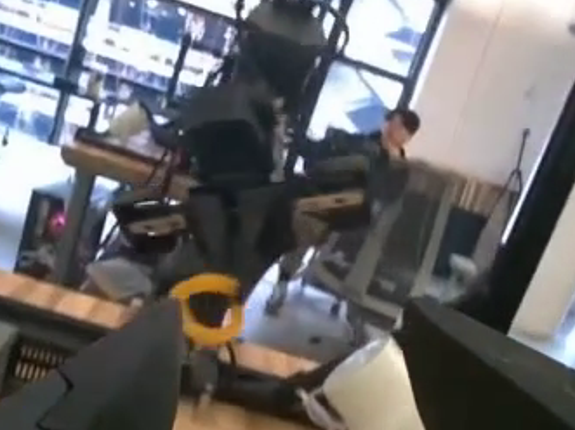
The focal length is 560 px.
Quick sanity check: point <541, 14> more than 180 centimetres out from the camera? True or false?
true
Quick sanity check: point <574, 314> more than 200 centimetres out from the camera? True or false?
true
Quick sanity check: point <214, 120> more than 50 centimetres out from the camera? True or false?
false
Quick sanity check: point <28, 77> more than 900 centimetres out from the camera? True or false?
false
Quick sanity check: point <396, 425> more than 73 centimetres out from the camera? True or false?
false
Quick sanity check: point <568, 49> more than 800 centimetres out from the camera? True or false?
false
